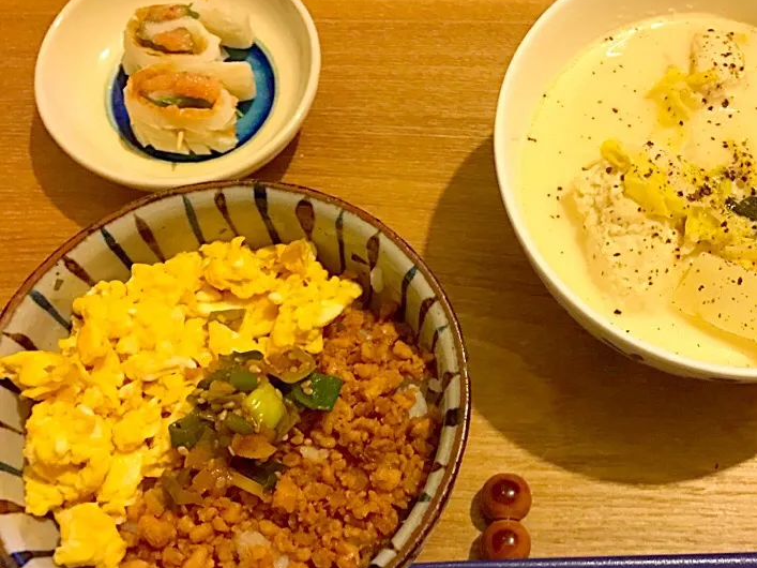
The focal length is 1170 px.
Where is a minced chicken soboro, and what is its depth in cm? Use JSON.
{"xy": [303, 501], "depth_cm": 33.1}
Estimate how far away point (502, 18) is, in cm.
43.2
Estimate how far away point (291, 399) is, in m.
0.34
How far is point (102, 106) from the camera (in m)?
0.41
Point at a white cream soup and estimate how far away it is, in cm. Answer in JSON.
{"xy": [717, 191], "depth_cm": 37.0}
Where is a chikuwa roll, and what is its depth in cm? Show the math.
Position in the image: (183, 108)
Edges: (125, 99), (236, 118)
Apparent size = √((236 − 125)² + (118 − 99)²) = 113 px
True size ≈ 3.8 cm
Depth = focal length × true size ÷ apparent size = 1170 × 3.8 ÷ 113 = 39.3 cm
